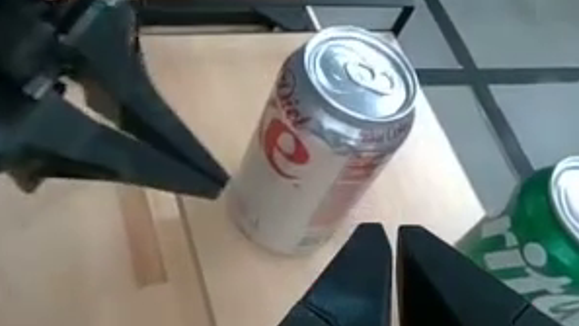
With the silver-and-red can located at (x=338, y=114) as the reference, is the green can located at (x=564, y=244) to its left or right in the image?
Right
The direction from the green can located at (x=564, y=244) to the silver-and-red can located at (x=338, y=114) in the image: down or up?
Up
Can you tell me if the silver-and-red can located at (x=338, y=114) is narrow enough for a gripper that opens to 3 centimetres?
No
